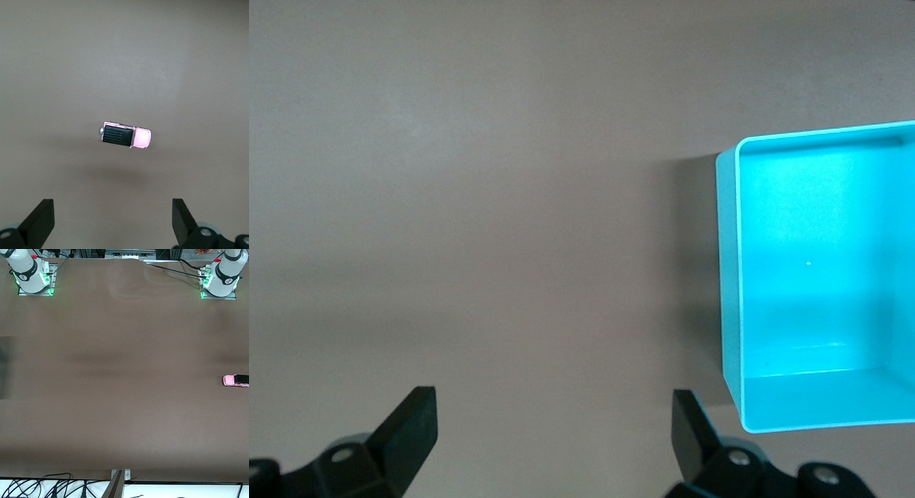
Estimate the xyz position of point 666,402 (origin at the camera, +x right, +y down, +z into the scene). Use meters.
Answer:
(0.113, 0.209, 0.549)

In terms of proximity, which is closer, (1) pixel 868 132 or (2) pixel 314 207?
(1) pixel 868 132

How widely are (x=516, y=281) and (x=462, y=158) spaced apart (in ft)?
0.55

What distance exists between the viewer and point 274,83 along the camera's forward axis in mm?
485

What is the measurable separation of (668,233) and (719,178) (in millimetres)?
89

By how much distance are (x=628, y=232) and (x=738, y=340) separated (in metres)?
0.18

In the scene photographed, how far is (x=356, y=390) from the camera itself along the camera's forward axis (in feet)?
1.84

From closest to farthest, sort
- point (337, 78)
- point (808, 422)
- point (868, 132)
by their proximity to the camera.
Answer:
point (868, 132) → point (808, 422) → point (337, 78)

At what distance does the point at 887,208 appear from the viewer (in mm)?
493

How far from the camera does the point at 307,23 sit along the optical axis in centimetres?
47.2

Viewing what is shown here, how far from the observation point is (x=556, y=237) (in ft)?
1.68

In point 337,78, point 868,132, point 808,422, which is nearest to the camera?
point 868,132

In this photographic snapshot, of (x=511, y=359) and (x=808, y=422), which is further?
(x=511, y=359)

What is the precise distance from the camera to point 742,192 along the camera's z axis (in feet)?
1.62

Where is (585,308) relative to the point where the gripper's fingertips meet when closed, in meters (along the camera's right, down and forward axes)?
(0.012, 0.016, 0.364)

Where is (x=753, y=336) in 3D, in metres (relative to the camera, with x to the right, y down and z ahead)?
(0.222, 0.114, 0.529)

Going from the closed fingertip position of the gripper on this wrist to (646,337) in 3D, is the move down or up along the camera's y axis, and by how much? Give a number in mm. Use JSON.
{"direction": "down", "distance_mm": 56}

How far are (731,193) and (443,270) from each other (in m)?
0.36

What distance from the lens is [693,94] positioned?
1.557 feet

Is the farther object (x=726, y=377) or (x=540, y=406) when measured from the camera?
(x=540, y=406)

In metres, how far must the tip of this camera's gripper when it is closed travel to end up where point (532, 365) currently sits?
0.40

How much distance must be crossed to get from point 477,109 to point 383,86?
117 mm

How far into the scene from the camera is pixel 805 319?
52.2 centimetres

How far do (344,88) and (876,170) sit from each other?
654 mm

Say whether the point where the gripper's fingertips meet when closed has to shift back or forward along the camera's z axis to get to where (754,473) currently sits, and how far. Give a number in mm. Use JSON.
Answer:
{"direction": "back", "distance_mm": 66}

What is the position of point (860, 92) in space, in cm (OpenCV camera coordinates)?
(32.5, -18.6, 46.9)

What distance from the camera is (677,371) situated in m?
0.54
